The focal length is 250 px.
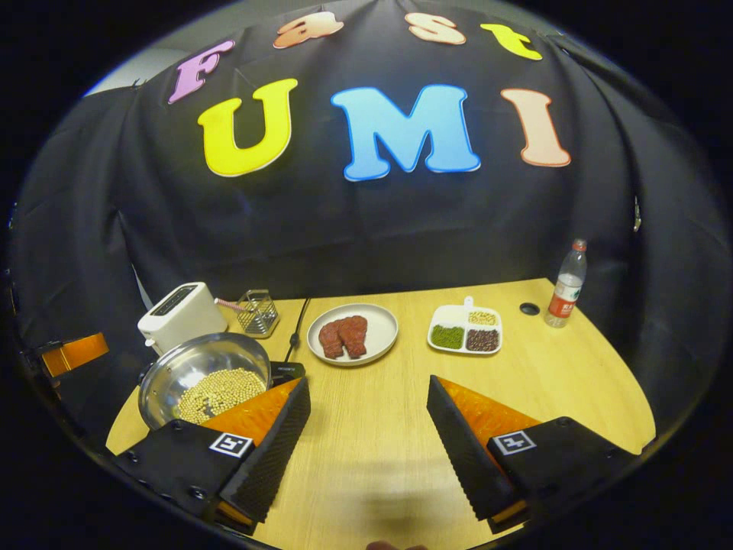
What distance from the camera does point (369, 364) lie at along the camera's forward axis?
0.459 meters

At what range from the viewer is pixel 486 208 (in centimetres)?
57.3

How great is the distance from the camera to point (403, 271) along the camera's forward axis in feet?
2.238

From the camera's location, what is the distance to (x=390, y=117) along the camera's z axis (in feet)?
1.581

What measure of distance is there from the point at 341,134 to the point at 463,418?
64.1cm

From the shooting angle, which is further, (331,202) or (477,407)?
(331,202)

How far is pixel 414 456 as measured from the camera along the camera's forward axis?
0.257m

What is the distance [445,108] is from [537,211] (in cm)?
40.8

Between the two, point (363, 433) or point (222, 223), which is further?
point (222, 223)

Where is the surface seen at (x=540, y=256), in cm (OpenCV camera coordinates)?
(53.2, -6.9, 61.2)

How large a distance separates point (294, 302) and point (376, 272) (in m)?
0.270

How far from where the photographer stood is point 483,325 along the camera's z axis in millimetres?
484

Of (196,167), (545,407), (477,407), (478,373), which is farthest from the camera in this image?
(196,167)

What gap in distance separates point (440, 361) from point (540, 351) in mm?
219

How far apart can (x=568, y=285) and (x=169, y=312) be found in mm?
895

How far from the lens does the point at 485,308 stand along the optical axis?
1.740 ft

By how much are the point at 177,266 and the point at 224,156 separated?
0.427 metres

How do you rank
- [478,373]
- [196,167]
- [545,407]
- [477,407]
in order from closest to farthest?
[477,407] < [545,407] < [478,373] < [196,167]

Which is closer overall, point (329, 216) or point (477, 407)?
point (477, 407)

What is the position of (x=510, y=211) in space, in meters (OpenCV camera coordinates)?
(0.393, -0.199, 0.567)

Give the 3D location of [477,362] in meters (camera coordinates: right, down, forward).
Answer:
(0.214, 0.189, 0.408)

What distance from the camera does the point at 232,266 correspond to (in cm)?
68.5

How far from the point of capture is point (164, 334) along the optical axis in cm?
38.3
